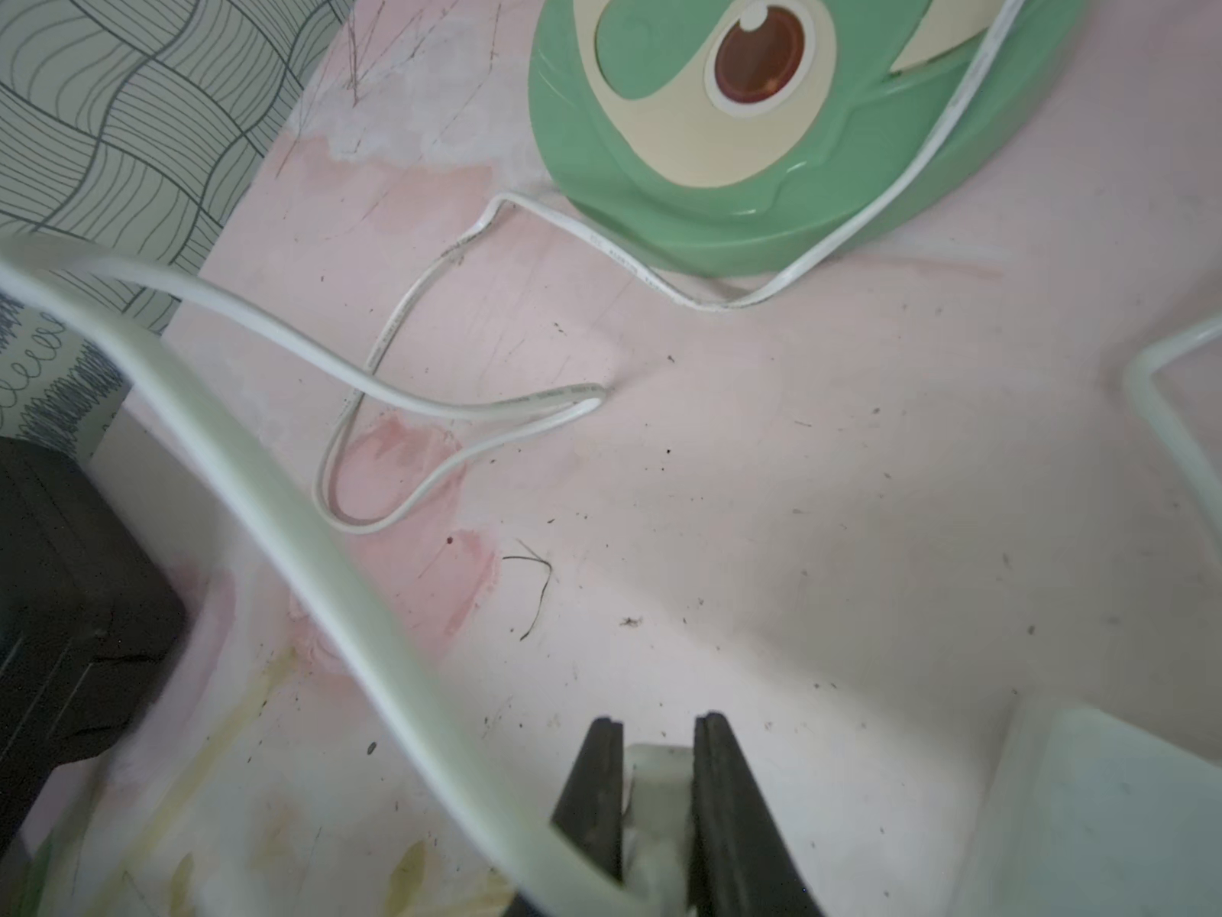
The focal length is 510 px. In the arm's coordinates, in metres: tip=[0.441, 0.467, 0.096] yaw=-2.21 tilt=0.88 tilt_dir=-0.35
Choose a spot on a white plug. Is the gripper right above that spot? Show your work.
White plug: pixel (653, 793)
Spot straight below the gripper: (655, 745)
Error right in the picture ≈ 0.005 m
Error up in the picture ≈ -0.004 m
Picture right, in the arm's axes = (cos(yaw), sin(yaw)) = (cos(-2.21), sin(-2.21)) = (-0.597, -0.803)
Picture up, in the arm's axes = (-sin(yaw), cos(yaw)) = (0.803, -0.597)
Move = error right × picture right + error up × picture up = 0.005 × (-0.597, -0.803) + (-0.004) × (0.803, -0.597) = (-0.006, -0.002) m
Target = tip + move = (0.441, 0.467) + (-0.006, -0.002) = (0.435, 0.465) m
Length of the move = √((-0.006)² + (-0.002)²) = 0.006 m
Lined up (within 0.02 m)? 0.006 < 0.02, so yes
